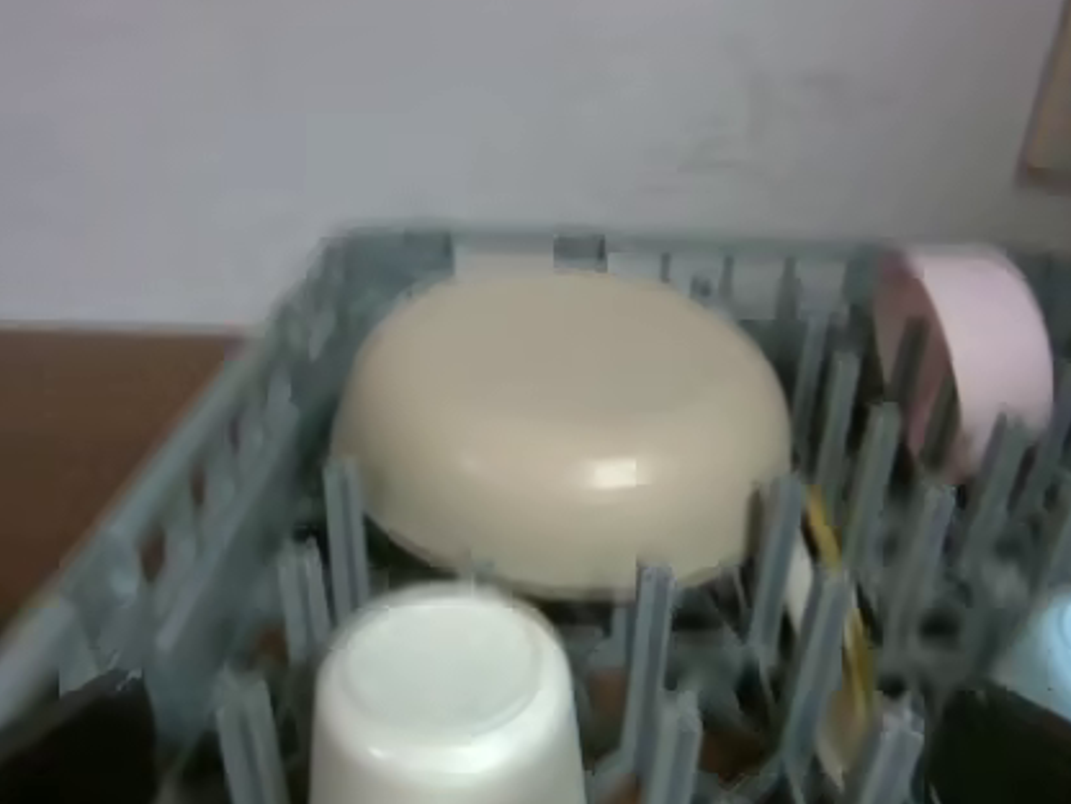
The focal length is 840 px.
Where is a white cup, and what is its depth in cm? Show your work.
Location: (444, 738)
Edges: (312, 729), (577, 729)
Span in pixels = 577 − 312 = 265 px
True span ≈ 5.8 cm
Distance = focal length × true span ÷ span in pixels = 840 × 5.8 ÷ 265 = 18.4 cm
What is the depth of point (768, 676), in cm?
31.7
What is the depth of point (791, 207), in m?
0.581
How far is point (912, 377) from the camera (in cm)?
40.7
